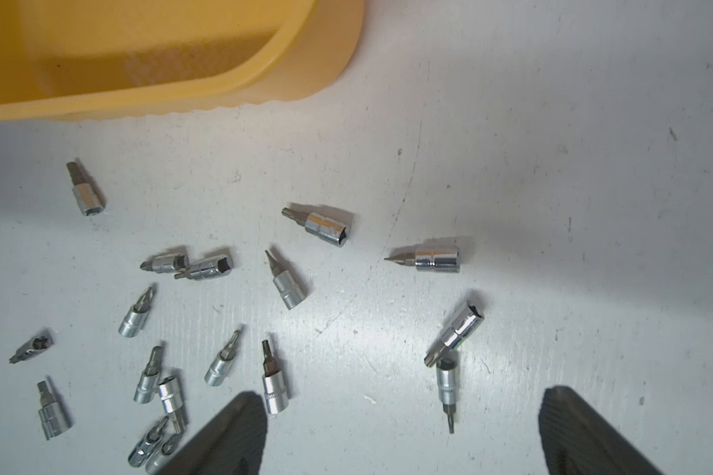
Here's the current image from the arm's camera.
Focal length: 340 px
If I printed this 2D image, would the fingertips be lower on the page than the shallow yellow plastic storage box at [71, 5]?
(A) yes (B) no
A
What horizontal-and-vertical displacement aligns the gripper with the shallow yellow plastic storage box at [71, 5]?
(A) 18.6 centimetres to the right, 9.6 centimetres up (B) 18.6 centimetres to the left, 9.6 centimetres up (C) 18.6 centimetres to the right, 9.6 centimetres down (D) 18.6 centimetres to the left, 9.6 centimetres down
B
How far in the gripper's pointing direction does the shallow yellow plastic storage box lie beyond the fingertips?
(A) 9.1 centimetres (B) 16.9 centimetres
B
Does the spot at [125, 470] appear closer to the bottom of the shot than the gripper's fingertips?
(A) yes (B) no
A
